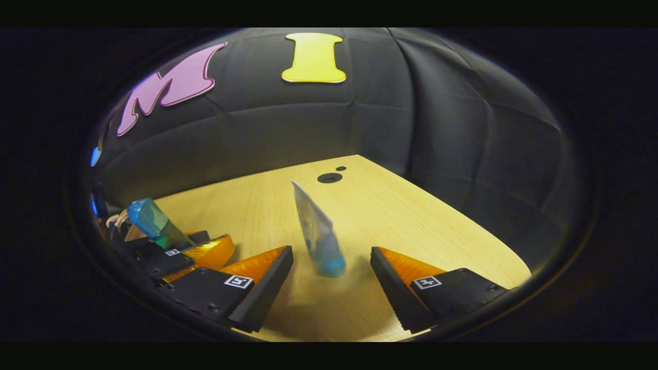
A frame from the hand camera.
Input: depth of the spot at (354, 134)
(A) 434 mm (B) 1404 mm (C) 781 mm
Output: (A)
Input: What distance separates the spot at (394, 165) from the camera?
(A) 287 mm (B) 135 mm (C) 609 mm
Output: (C)
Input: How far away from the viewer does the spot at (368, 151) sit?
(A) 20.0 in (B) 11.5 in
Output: (A)
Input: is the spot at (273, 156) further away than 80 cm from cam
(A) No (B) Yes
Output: (A)
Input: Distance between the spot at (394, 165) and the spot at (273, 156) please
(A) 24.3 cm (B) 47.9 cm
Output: (B)
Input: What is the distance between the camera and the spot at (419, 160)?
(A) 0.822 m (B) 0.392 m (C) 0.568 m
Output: (C)
